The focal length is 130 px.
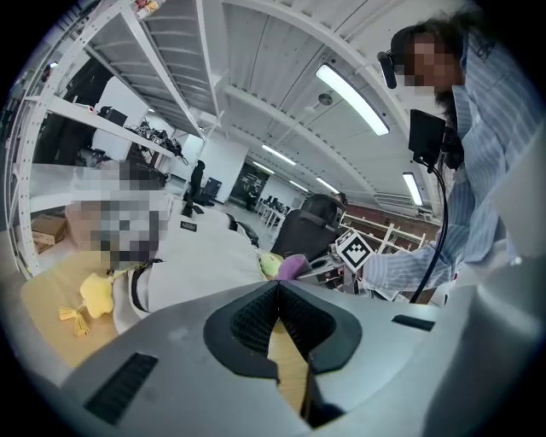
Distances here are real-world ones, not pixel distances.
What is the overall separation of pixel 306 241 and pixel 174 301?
29.68 inches

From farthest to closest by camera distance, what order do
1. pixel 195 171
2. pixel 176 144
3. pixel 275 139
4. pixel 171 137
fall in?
pixel 275 139 → pixel 195 171 → pixel 171 137 → pixel 176 144

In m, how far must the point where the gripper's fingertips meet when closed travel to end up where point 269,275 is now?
0.364

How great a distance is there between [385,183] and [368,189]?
1.948 ft

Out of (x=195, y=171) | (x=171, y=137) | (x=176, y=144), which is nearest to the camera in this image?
(x=176, y=144)

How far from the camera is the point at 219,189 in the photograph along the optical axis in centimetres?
492.2

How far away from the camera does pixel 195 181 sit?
211.7cm

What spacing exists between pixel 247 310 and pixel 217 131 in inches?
234.01

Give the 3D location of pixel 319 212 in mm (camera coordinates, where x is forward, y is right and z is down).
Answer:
(746, 258, -27)

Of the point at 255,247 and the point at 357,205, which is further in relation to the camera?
the point at 357,205

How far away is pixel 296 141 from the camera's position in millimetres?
3315

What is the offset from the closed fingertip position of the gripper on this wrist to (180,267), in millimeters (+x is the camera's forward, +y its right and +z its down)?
(85, -181, 38)

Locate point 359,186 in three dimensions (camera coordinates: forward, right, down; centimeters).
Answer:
(378.6, 275.8, -102.8)

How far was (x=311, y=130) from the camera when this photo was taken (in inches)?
102.83

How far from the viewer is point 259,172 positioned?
4694mm

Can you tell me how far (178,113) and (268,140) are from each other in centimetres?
352.9

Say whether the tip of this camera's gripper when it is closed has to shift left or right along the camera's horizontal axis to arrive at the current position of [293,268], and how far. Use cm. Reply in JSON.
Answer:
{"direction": "right", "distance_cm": 3.6}

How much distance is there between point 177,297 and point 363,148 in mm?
3347

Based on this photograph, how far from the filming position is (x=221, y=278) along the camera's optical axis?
0.748 feet

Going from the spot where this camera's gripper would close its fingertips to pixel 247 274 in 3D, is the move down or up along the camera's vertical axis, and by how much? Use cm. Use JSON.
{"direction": "down", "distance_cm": 8.0}

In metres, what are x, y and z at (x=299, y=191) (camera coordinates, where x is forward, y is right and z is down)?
(4.868, 0.914, -0.998)

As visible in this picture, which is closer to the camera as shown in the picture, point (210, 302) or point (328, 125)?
point (210, 302)

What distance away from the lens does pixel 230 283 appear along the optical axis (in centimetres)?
22.9

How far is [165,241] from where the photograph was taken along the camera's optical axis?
0.751 feet

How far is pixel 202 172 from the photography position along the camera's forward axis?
2.106m

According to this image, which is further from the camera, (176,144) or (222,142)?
(222,142)

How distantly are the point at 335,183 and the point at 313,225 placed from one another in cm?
428.7
